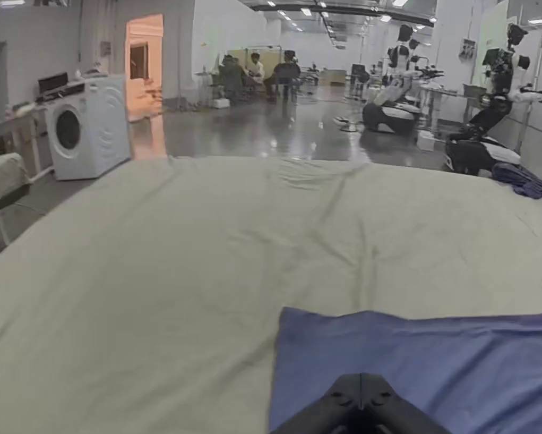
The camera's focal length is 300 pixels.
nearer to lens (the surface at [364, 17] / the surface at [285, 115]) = The surface at [285, 115]
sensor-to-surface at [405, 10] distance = 5.87 m
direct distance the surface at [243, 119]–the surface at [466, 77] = 4.38 m
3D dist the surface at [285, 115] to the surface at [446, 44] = 3.57 m
